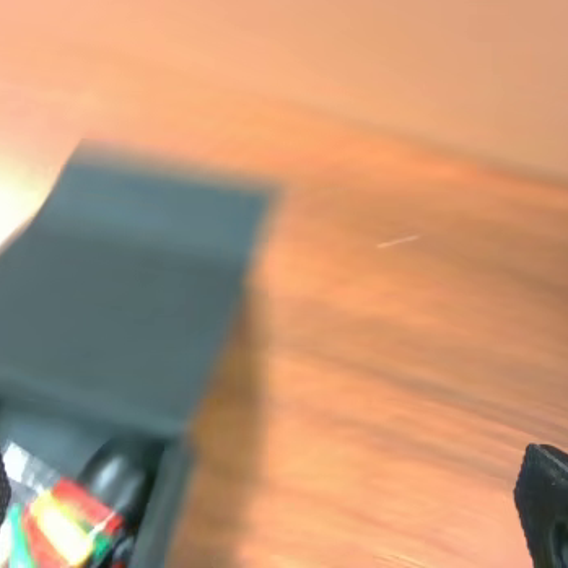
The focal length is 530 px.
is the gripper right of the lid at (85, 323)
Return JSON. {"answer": true}
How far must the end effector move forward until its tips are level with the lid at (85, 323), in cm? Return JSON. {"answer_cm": 25.2}
